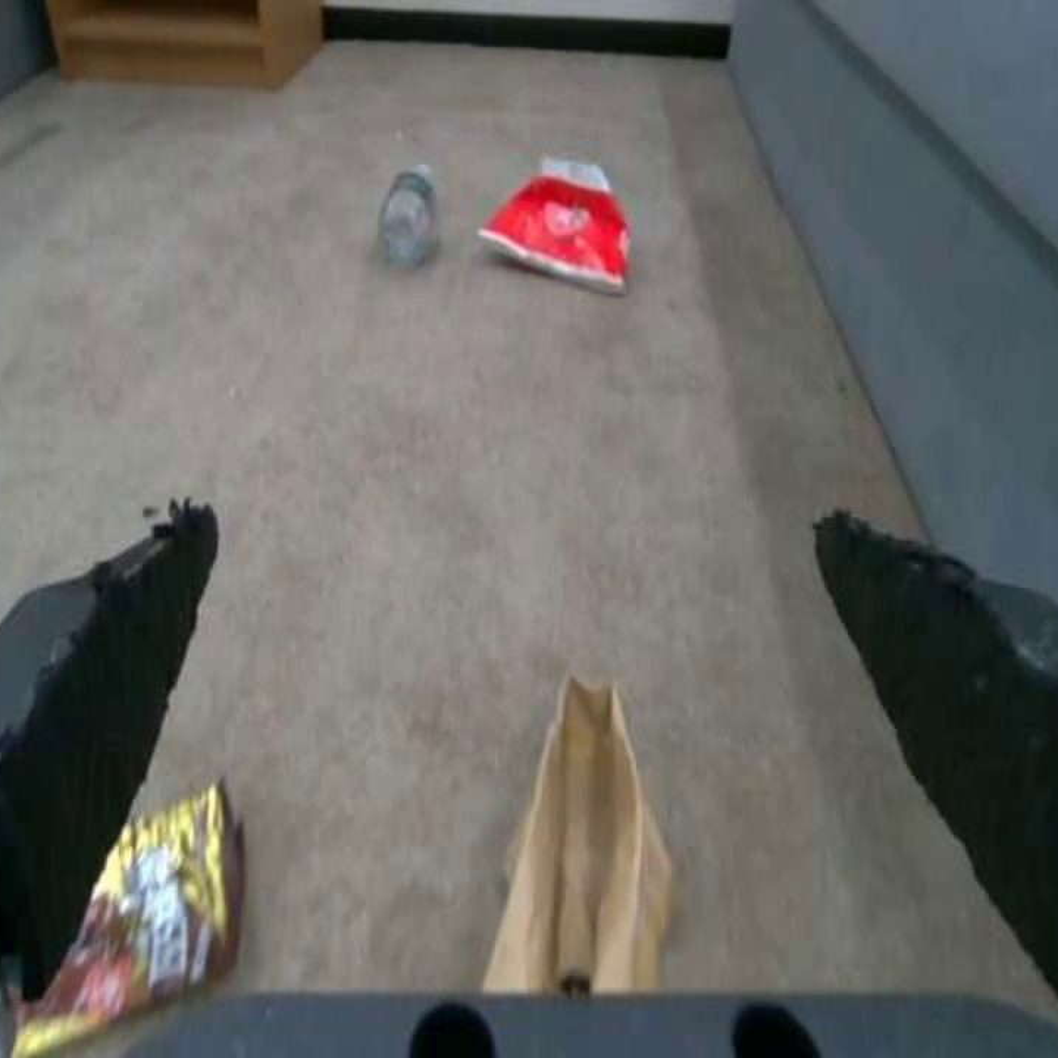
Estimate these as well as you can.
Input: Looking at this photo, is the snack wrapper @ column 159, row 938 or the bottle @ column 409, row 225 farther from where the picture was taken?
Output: bottle
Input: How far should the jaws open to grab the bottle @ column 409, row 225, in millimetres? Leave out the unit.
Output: 62
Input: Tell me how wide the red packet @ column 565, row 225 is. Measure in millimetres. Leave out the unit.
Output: 138
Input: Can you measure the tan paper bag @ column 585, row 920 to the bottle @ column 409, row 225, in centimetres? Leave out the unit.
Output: 60.5
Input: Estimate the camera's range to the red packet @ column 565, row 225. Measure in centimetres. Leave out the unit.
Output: 78.6
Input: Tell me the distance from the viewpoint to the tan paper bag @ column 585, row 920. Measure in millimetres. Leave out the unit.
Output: 324
